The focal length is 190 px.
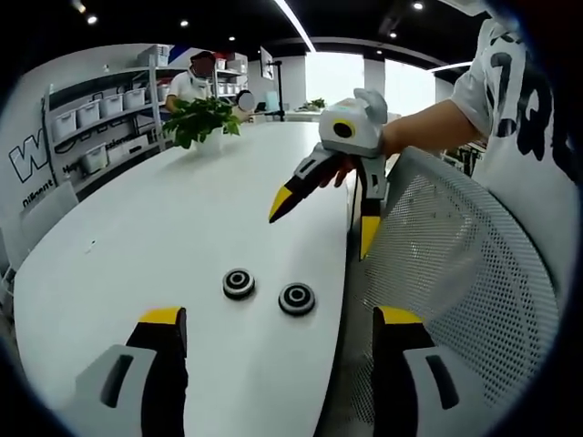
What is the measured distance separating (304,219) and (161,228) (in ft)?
1.023

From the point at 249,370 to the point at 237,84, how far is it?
15.165ft

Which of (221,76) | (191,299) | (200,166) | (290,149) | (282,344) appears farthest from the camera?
(221,76)

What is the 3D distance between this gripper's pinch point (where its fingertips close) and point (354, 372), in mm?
133

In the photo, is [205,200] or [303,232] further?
[205,200]

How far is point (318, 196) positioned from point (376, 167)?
0.791 ft

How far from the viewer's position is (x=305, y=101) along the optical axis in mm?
4554

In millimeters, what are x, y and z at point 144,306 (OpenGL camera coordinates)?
(-212, -125, -207)

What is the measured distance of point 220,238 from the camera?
33.7 centimetres

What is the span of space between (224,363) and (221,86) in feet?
13.300

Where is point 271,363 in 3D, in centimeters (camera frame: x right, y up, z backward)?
(-1.8, -15.2, -16.5)

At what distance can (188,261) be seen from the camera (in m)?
0.287

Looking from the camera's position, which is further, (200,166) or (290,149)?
(290,149)

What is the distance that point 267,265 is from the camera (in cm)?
28.3

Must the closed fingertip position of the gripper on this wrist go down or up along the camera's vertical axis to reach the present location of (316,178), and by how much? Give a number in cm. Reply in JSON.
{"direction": "up", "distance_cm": 11.7}

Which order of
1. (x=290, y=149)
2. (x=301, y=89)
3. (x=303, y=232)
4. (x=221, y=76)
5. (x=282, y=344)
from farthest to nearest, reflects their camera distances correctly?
(x=301, y=89) > (x=221, y=76) > (x=290, y=149) > (x=303, y=232) > (x=282, y=344)

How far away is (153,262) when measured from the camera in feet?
0.919

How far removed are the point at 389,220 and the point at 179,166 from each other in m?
0.817

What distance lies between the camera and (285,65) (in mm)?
4099

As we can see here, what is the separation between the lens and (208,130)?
0.702 m

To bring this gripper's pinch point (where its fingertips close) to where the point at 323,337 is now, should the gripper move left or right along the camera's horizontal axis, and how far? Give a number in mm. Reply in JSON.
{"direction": "right", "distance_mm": 38}

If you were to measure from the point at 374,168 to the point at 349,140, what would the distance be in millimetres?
48

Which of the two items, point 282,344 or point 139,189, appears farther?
point 139,189

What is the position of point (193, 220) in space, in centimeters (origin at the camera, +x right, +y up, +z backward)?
(-20.4, 0.2, -38.4)

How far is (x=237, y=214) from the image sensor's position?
1.310 feet

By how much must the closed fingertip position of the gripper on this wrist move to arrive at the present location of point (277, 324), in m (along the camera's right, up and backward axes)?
(-0.016, -0.063, -0.090)

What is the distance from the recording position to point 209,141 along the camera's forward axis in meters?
0.763
